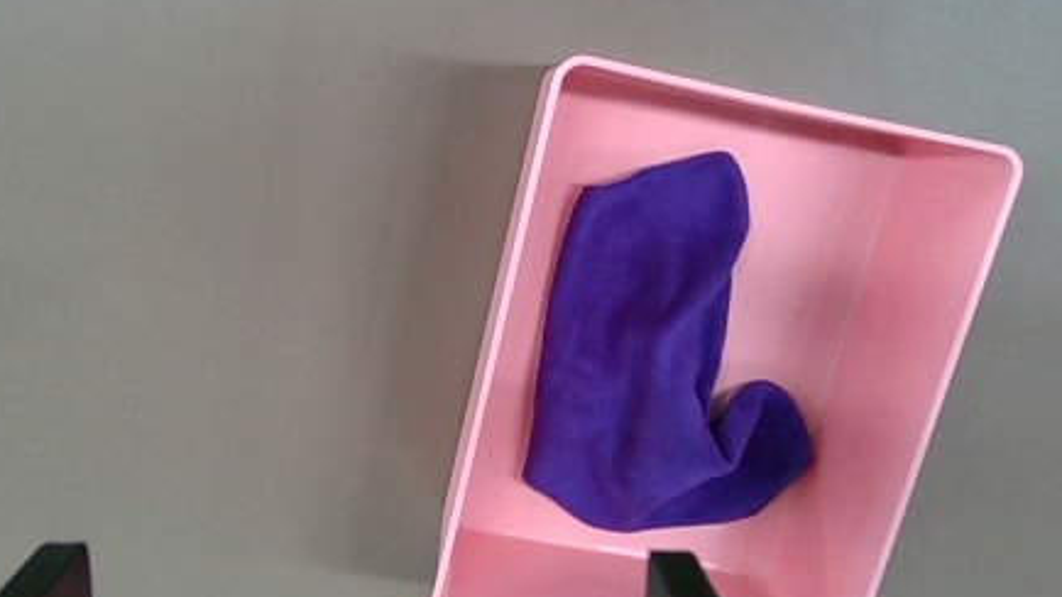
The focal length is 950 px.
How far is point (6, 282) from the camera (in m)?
0.572
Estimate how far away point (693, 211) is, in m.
0.560
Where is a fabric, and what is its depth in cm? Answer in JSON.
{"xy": [634, 448], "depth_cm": 56.9}
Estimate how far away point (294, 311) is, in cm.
58.0
